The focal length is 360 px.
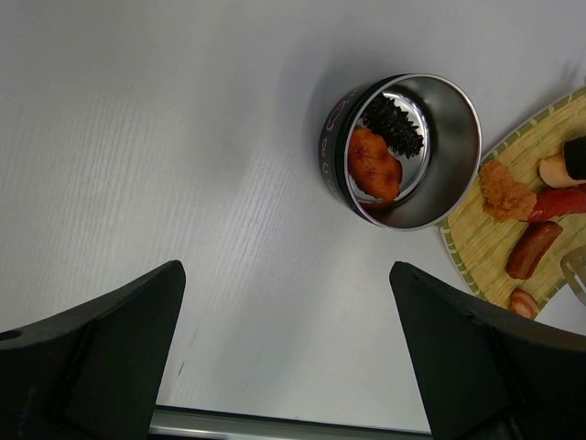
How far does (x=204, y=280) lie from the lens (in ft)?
1.031

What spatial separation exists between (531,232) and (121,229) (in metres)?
0.412

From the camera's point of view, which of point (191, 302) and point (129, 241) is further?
point (191, 302)

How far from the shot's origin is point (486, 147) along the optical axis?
1.166 ft

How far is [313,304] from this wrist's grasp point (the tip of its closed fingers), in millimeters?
212

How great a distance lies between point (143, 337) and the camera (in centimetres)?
10.7

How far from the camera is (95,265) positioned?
286mm

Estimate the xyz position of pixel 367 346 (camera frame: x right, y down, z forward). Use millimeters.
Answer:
(79, 133, 384)

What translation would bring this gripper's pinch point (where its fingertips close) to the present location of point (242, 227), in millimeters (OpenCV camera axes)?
(-43, -15, 161)

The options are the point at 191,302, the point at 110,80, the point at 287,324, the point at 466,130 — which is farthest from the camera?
the point at 287,324

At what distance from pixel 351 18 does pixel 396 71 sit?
5.9cm

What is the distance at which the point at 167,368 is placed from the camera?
1.074 ft

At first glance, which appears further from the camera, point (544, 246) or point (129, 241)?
point (544, 246)

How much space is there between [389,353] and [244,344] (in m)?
0.164

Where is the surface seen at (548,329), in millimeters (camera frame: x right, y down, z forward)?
(56, 23, 77)

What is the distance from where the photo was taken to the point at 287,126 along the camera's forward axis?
0.297 m

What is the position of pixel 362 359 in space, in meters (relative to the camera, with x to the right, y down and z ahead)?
(0.074, 0.148, 0.386)

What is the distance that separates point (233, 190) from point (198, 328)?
0.132 metres

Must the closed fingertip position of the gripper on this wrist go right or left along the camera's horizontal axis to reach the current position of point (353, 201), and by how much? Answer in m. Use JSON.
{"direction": "right", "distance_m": 0.046}

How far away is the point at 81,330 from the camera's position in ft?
0.255

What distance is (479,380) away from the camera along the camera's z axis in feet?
0.267

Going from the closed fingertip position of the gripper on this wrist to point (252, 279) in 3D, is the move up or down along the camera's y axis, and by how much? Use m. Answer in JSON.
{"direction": "down", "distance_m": 0.032}

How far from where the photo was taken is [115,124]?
26.3 centimetres

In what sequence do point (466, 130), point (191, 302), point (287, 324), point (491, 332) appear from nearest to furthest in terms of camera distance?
point (491, 332) → point (466, 130) → point (191, 302) → point (287, 324)

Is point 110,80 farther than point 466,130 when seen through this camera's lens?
No

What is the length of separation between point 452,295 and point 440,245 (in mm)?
290

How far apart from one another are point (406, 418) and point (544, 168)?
0.327m
